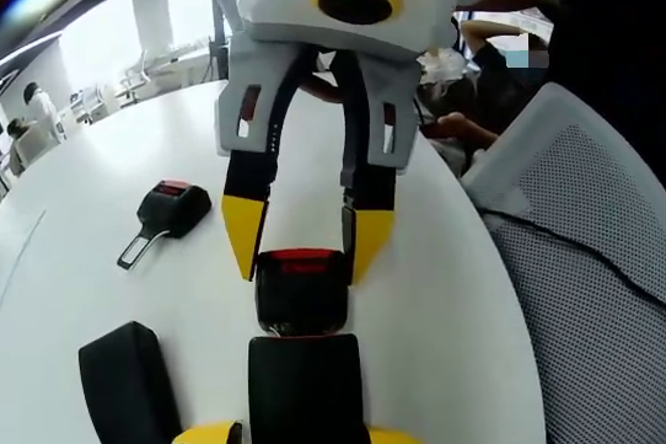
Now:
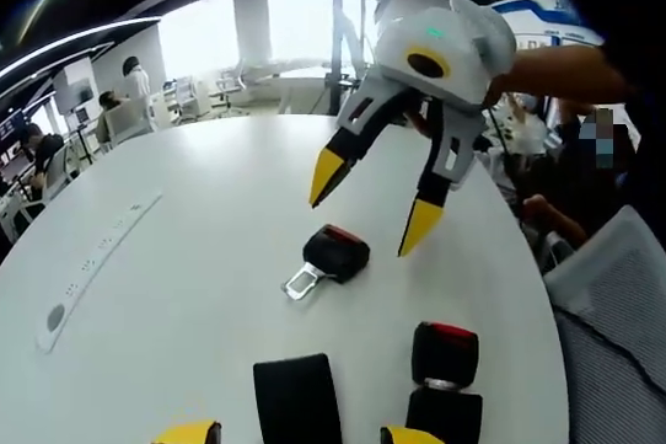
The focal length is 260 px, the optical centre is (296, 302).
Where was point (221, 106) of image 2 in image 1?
[129, 104]
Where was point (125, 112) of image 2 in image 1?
[34, 136]
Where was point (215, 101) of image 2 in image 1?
[122, 100]
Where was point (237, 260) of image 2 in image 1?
[92, 250]
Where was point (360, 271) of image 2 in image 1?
[203, 222]
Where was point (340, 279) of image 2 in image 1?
[177, 237]
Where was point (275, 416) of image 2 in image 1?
[98, 403]
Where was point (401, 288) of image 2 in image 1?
hidden
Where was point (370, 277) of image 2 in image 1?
[213, 225]
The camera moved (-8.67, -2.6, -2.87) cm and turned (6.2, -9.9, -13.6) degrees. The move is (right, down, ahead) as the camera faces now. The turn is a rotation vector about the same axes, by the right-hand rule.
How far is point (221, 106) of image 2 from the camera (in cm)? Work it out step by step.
Same point in image 1: (129, 104)
Lens distortion: too large to triangulate
Estimated depth ≈ 244.7 cm
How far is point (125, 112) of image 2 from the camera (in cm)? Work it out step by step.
Same point in image 1: (34, 136)
Lens distortion: too large to triangulate
Estimated depth ≈ 132.9 cm
